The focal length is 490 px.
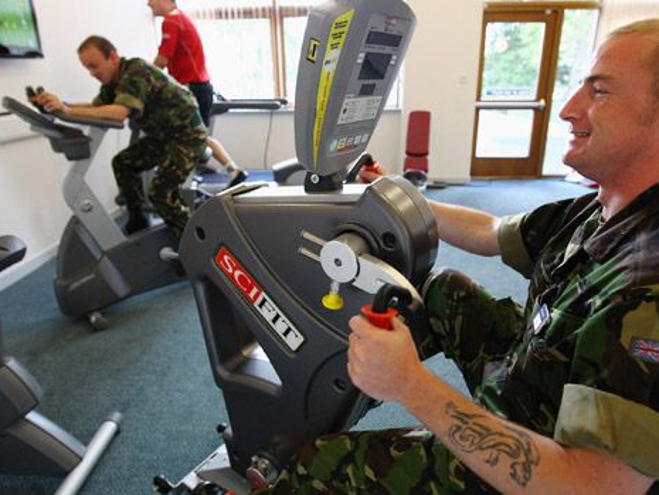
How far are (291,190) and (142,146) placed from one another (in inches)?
88.9

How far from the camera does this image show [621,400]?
665 millimetres

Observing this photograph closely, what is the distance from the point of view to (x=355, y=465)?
0.93 m

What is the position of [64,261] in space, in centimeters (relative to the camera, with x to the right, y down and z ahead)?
(-135, 7, 249)

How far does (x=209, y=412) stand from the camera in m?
1.85

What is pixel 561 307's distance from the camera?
86 centimetres

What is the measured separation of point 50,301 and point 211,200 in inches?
86.9

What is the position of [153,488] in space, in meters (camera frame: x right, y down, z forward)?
(-0.54, 0.75, 1.51)

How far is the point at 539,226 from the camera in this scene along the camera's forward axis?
1240 mm

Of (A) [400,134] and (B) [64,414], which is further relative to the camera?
(A) [400,134]

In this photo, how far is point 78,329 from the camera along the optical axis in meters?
2.45

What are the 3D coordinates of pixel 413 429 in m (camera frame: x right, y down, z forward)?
(0.17, 0.37, 0.99)

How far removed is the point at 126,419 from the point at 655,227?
1772 millimetres

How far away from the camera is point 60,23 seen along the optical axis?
11.4 ft

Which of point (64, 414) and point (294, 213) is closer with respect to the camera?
point (294, 213)

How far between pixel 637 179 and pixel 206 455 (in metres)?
1.48

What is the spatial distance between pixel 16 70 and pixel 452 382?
3128 millimetres

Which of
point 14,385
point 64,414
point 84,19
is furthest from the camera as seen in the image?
point 84,19

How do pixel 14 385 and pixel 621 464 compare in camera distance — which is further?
pixel 14 385

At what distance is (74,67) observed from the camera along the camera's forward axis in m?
3.68

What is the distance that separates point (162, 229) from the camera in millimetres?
2823

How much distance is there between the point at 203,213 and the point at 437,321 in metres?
0.65

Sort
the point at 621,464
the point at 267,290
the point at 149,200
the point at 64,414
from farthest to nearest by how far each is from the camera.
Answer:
the point at 149,200, the point at 64,414, the point at 267,290, the point at 621,464
